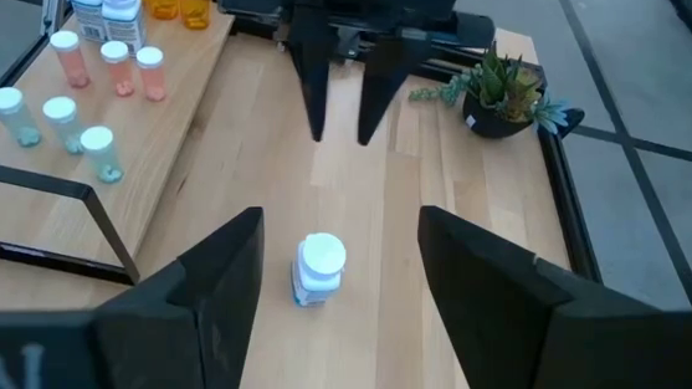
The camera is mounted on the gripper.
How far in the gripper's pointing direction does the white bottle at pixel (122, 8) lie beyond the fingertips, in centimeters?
38.1 centimeters
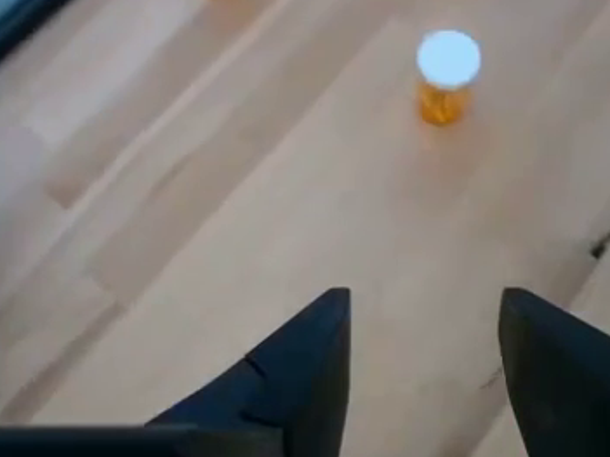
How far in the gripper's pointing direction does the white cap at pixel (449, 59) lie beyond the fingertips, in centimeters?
31.4 centimeters
